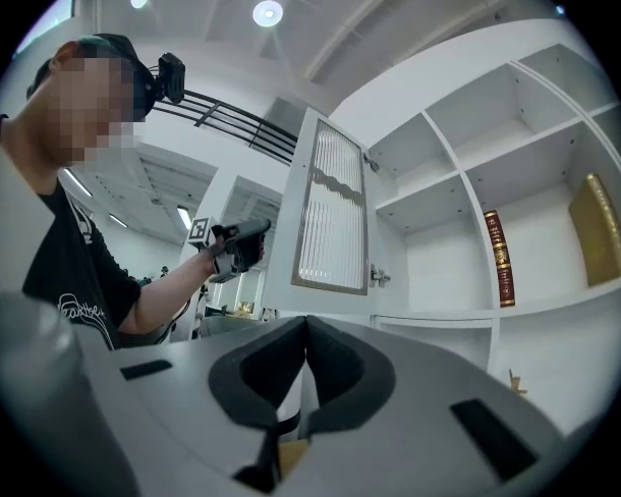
**Question:** If I'm looking through this camera, how far away is pixel (x=398, y=276)? Round it.
**Answer:** 48 centimeters

**Question:** I need to know if pixel (x=403, y=253) is closer than 100 centimeters to the camera.
**Answer:** yes

**Question:** Taking 660 centimeters as the threshold, is pixel (x=178, y=235) beyond it from the camera?
**Answer:** no

**Question:** I'm trying to tell which is farther from the camera, pixel (x=316, y=295) or pixel (x=340, y=262).
**Answer:** pixel (x=340, y=262)

**Question:** Estimate the camera's range to pixel (x=365, y=153). Round it.
**Answer:** 54 centimeters

**Question:** the depth at pixel (x=428, y=232)? Round it.
**Answer:** 50 centimeters

